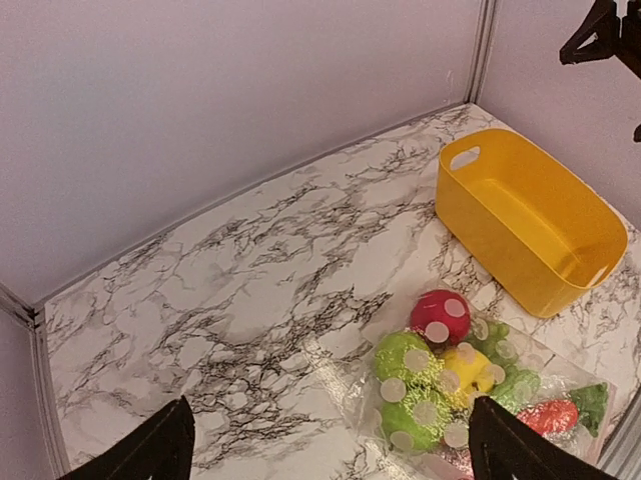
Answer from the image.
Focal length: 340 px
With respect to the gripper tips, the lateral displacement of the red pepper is 26 centimetres to the right.
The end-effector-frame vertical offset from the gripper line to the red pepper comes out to 21 centimetres down.
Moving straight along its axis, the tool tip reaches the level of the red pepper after 13 centimetres.
